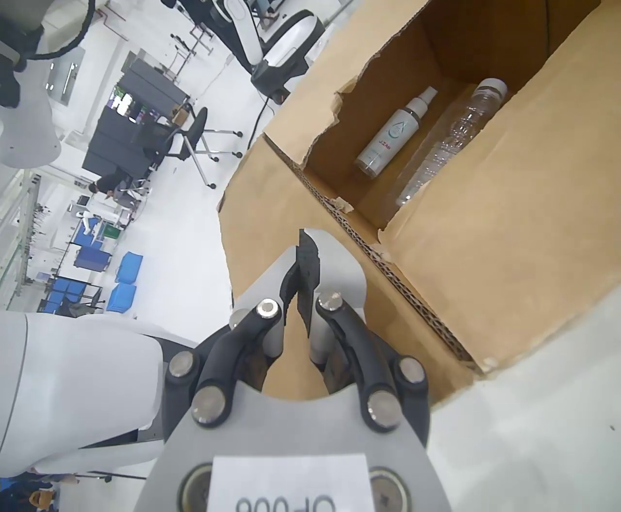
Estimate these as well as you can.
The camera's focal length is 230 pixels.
The additional distance from the camera to point (x=132, y=174), beyond point (x=273, y=341), is 14.1 ft.
The 3D distance between point (x=132, y=174) and point (x=273, y=341) comes to 18.2 ft.
From the lens, point (x=83, y=178) is about 14.4 ft away.
In this image, the depth of point (x=102, y=125) is roughly 12.2 ft.
